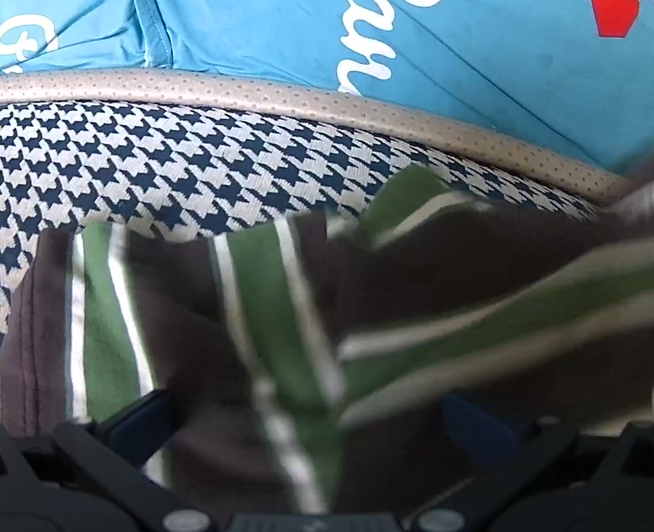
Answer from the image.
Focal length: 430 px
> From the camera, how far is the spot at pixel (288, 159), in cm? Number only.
24.3
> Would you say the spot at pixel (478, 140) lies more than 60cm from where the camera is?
No.
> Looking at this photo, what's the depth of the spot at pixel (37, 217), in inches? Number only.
7.6
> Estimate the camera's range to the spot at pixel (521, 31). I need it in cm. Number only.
25.5
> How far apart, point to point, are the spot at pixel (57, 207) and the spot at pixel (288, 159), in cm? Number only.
13.3
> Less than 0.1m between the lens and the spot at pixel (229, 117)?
No.
